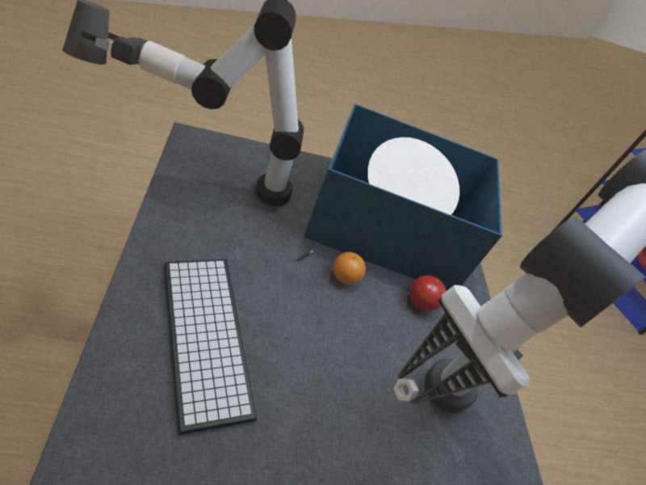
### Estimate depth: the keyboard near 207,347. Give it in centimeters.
The z-distance from the camera to the keyboard near 207,347 is 87.6 centimetres.

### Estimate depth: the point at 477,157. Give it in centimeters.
The z-distance from the camera to the point at 477,157 is 122.0 centimetres.

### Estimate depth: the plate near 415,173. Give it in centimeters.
The z-distance from the camera to the plate near 415,173 is 115.9 centimetres.

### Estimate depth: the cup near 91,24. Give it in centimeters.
The z-distance from the camera to the cup near 91,24 is 91.2 centimetres.

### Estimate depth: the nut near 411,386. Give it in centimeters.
The z-distance from the camera to the nut near 411,386 is 59.0 centimetres.

